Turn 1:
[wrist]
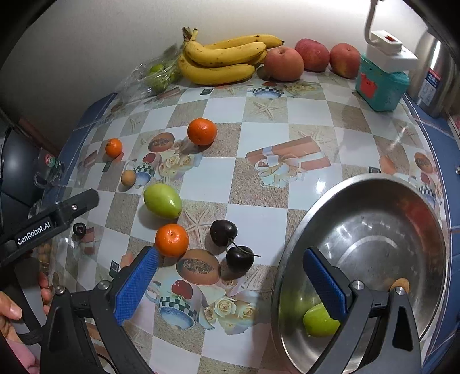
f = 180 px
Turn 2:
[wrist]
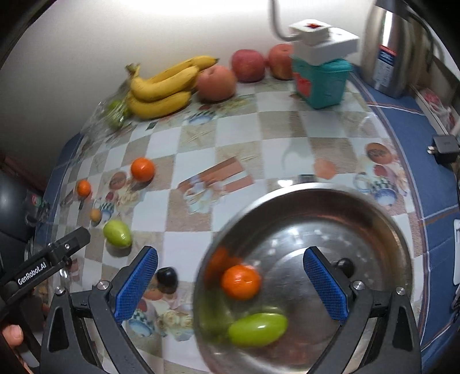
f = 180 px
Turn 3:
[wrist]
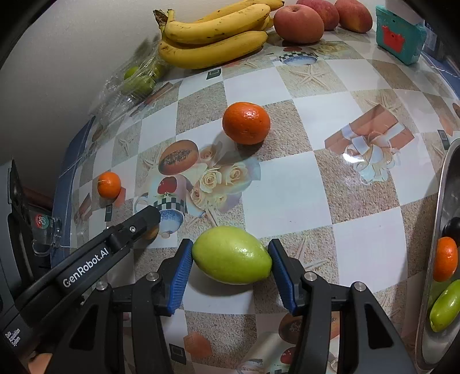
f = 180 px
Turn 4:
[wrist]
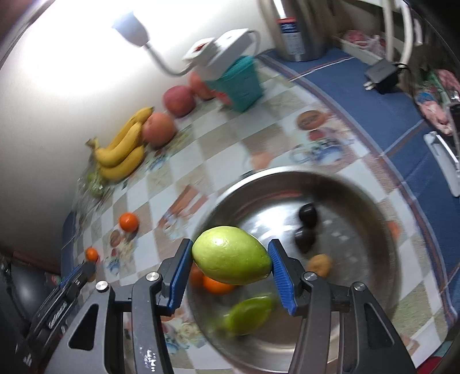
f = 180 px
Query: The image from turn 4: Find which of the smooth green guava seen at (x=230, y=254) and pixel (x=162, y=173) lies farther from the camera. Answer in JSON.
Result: {"answer": "pixel (x=162, y=173)"}
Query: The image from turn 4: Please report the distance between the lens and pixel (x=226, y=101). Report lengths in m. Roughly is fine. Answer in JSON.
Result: {"answer_m": 0.29}
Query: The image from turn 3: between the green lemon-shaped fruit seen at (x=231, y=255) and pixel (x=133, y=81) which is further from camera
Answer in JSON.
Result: {"answer": "pixel (x=133, y=81)"}
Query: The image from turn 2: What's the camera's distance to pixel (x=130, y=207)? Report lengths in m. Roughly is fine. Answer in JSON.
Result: {"answer_m": 0.25}
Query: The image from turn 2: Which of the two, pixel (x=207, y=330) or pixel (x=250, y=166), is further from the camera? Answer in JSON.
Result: {"answer": "pixel (x=250, y=166)"}
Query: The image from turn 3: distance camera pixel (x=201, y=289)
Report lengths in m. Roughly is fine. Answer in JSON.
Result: {"answer_m": 0.14}
